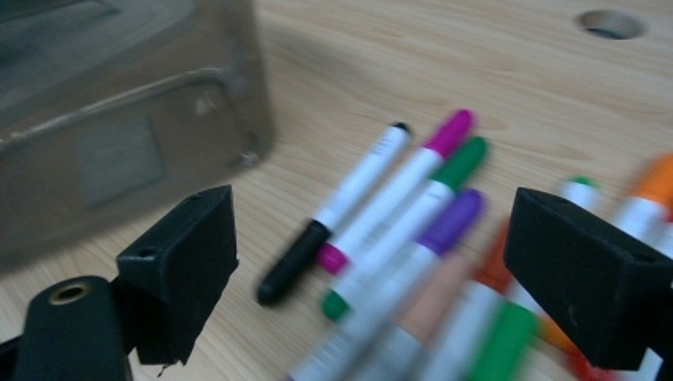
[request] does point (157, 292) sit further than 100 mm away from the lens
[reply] No
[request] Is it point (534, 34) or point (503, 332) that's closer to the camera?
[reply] point (503, 332)
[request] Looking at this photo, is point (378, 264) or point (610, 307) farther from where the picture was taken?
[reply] point (378, 264)
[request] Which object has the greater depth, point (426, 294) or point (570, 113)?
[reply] point (570, 113)
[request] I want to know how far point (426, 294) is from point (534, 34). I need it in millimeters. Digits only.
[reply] 260
